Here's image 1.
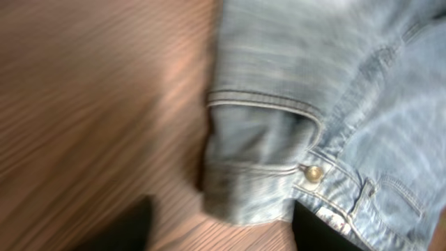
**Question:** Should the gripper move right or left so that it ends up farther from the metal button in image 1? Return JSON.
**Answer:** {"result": "left"}

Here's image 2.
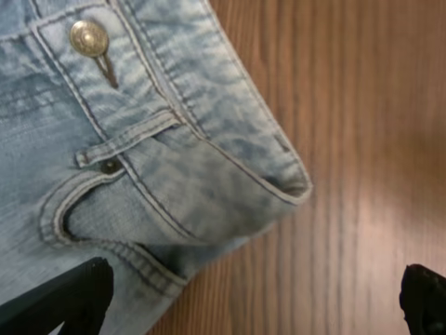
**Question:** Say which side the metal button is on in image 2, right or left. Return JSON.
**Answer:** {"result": "left"}

